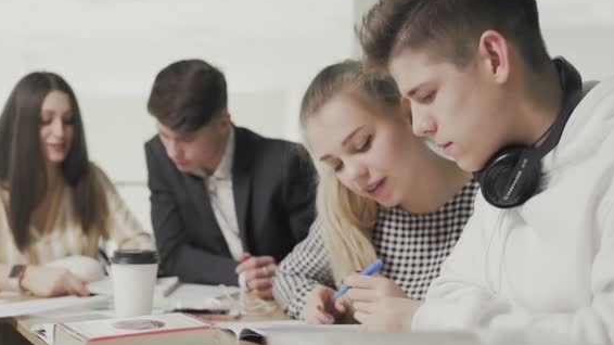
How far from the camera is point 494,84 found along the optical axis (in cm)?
95

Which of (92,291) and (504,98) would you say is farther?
(92,291)

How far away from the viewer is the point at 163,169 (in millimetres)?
2439

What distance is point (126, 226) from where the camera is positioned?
2283mm

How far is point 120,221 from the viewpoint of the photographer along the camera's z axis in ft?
7.54

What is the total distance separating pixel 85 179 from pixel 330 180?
1.06m

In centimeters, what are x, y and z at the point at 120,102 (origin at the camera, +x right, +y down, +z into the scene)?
(-128, -48, 476)

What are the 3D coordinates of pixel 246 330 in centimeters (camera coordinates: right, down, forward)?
(-10, 26, 112)

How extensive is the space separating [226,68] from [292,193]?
8.79ft

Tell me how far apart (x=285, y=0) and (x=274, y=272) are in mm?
3054

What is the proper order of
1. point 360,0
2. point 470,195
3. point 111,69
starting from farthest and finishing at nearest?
point 111,69, point 360,0, point 470,195

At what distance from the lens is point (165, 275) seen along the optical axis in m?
2.23

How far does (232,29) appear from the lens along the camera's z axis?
15.7 ft

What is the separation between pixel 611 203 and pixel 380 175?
694 millimetres

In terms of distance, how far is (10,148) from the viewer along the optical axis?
7.46 ft

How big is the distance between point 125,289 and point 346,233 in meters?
0.51

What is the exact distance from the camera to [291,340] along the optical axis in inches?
19.6

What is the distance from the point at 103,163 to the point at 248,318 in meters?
3.64

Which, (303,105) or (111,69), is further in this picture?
(111,69)

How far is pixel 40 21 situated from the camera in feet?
15.4

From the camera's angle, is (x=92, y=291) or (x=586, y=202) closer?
(x=586, y=202)

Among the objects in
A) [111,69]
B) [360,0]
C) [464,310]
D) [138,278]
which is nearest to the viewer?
[464,310]

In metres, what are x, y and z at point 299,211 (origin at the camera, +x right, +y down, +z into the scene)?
(-0.02, 0.13, 2.28)
